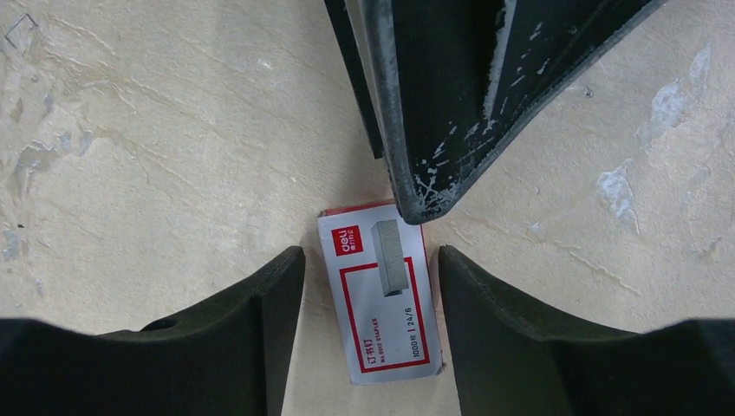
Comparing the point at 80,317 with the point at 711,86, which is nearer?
the point at 711,86

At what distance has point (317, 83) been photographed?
142 mm

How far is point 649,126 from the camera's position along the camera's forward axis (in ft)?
0.468

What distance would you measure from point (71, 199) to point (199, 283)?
0.203 feet

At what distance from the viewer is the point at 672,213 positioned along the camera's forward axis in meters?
0.148

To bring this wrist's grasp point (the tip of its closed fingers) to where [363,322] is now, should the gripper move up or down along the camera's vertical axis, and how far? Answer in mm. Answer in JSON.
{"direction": "down", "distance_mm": 26}

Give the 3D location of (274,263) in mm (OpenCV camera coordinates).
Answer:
(-32, 16, 122)

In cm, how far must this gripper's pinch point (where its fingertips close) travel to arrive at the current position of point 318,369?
5.8

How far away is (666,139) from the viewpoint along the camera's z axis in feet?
0.471

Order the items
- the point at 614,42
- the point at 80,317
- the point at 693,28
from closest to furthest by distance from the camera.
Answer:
the point at 614,42 → the point at 693,28 → the point at 80,317

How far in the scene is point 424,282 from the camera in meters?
0.143

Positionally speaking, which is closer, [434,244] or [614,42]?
[614,42]

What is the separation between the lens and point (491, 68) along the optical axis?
0.074m

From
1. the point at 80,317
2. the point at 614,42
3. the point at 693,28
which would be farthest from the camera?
the point at 80,317

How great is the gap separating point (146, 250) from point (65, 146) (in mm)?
51

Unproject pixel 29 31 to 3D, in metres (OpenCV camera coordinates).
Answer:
(-0.130, -0.069, 0.141)

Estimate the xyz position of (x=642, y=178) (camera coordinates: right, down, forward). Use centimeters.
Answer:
(10.5, -1.4, 14.6)

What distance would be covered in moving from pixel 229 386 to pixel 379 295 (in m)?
0.075

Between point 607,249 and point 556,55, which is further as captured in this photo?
point 607,249

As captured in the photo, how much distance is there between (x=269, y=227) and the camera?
6.00 inches

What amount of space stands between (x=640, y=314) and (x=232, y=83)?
18.9 centimetres

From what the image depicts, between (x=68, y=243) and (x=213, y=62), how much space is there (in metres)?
0.097

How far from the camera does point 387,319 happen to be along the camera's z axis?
5.67 inches

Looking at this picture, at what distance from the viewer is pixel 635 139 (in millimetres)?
144

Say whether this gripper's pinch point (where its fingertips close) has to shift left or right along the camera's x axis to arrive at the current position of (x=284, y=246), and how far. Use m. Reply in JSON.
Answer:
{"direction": "left", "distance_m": 0.035}

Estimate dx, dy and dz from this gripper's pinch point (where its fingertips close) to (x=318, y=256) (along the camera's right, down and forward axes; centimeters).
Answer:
(-2.1, 0.2, 0.4)

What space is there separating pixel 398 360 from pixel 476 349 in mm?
60
